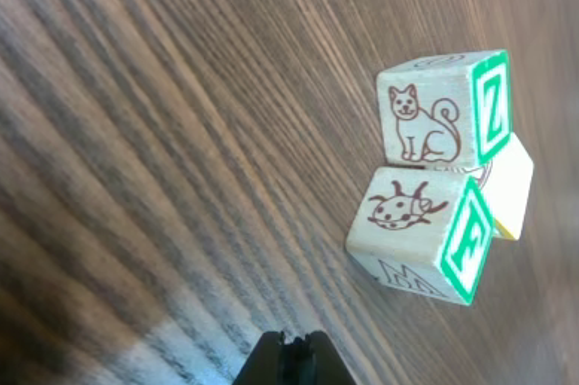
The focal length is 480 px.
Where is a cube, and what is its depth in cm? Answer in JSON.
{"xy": [423, 226], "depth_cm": 13.2}
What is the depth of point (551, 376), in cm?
36.5
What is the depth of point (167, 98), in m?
0.096
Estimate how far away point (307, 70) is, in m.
0.126
